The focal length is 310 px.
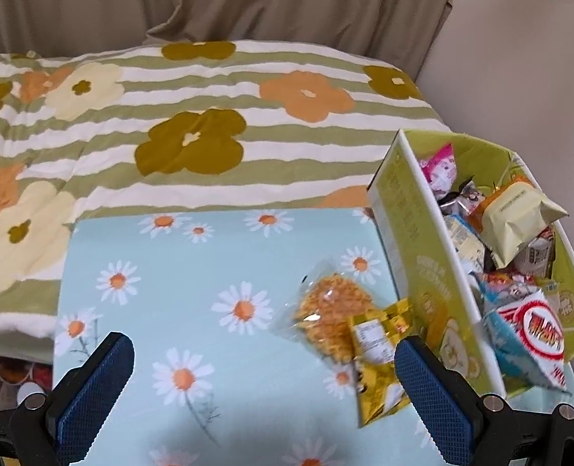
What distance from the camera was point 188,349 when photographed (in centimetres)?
28.4

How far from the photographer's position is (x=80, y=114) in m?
0.708

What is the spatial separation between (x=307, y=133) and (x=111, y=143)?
504mm

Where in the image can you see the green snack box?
(568, 262)

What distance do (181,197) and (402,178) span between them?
0.434 m

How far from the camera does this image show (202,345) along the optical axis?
11.39 inches

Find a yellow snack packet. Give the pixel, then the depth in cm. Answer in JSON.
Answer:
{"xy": [376, 378], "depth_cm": 26.8}

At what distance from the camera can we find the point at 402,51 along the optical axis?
120.6cm

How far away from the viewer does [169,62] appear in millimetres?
890

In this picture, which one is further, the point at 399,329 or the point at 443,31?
the point at 443,31

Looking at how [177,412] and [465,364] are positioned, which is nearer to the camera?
[465,364]

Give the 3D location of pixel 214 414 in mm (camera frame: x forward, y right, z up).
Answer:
(253, -67, -172)

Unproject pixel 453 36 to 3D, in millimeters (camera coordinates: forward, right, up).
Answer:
(993, 723, 847)

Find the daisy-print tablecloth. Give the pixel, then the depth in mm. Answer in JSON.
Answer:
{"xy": [184, 444], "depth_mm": 230}

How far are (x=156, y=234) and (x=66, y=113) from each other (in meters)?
0.701

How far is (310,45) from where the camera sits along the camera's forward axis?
3.534 feet

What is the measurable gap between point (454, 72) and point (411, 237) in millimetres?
1155

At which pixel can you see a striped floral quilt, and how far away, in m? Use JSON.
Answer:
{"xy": [164, 107], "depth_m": 0.774}

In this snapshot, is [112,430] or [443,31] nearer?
[112,430]

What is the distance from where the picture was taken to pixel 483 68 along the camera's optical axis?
2.900 ft

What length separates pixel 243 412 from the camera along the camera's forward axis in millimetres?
260
